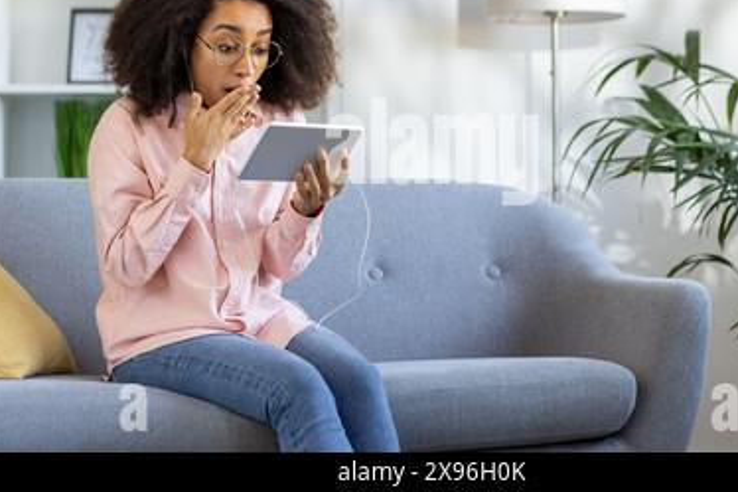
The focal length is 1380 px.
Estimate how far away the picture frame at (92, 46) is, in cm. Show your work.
Endpoints: (91, 7), (88, 83)
Actual size ≈ 20.9 cm
Apparent size = √((91 - 88)² + (83 - 7)²) = 76 px
Distance from the camera = focal length × actual size / apparent size = 1380 × 20.9 / 76 = 379.5 cm
